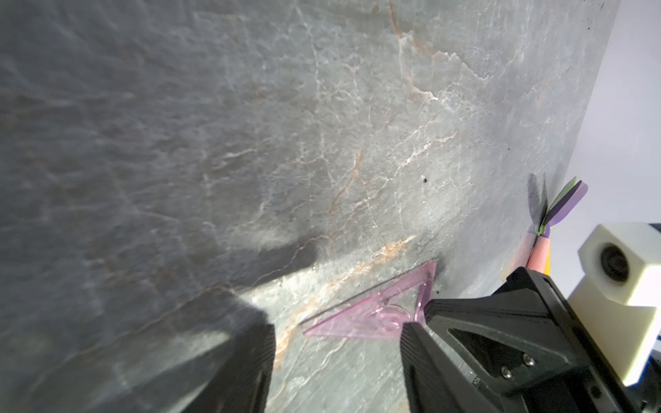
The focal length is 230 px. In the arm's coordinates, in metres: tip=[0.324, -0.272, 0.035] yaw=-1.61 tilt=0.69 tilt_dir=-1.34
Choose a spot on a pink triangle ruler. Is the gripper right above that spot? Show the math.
Pink triangle ruler: pixel (375, 319)
Where the gripper would land: (308, 308)
Error right in the image ≈ 0.049 m
Error up in the image ≈ -0.033 m
Image right, in the arm's axes = (cos(yaw), sin(yaw)) = (cos(-1.61), sin(-1.61)) = (-0.039, -0.999)
Image up, in the arm's axes = (-sin(yaw), cos(yaw)) = (0.999, -0.039)
Move = error right * image right + error up * image up = 0.049 * (-0.039, -0.999) + (-0.033) * (0.999, -0.039) = (-0.035, -0.048) m
New position = tip + move = (0.324, -0.272) + (-0.035, -0.048) = (0.289, -0.320) m
Distance to move = sqrt((-0.035)^2 + (-0.048)^2) = 0.059 m
Lined up (within 0.02 m)? 0.059 >= 0.02, so no
